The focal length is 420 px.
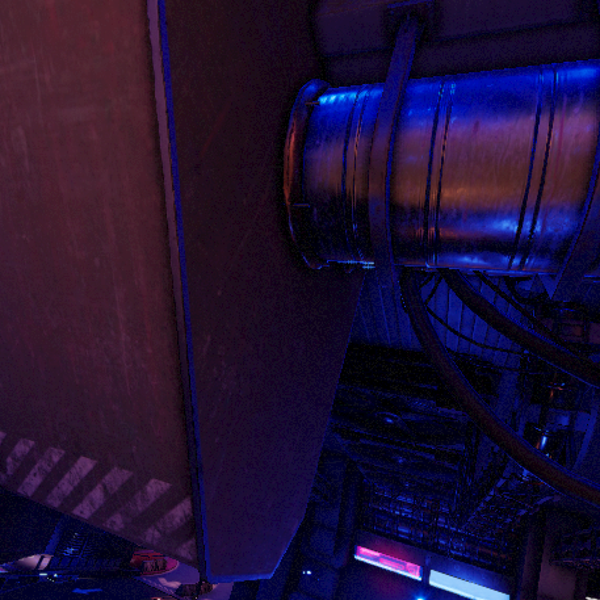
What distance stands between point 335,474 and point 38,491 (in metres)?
24.9

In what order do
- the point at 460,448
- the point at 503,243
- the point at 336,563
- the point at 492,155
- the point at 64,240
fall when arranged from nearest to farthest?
the point at 64,240
the point at 492,155
the point at 503,243
the point at 460,448
the point at 336,563

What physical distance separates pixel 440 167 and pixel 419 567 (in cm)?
3030

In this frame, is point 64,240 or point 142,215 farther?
point 64,240

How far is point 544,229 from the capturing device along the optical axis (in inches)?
135

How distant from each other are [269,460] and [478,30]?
14.8 ft

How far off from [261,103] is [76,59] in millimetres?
1362

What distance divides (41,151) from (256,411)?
2.72m

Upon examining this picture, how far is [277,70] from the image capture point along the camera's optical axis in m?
3.73

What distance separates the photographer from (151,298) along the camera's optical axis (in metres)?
2.93

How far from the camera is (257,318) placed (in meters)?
3.79

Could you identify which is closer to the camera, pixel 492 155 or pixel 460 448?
pixel 492 155

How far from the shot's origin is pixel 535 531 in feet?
75.5

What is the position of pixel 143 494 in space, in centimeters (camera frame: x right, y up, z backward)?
(-136, -170, -347)

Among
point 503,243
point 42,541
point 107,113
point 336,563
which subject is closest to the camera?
point 107,113

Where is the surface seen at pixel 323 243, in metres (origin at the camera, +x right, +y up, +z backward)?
(0.22, 0.54, -4.26)

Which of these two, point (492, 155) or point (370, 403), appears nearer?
point (492, 155)

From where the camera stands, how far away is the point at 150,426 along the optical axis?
10.6ft

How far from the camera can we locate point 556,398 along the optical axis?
722 cm

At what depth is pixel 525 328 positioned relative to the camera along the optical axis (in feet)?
14.3

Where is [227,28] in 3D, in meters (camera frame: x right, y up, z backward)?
(-0.50, 1.83, -2.98)

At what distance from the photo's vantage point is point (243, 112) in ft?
10.7

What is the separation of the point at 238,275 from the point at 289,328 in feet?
4.22
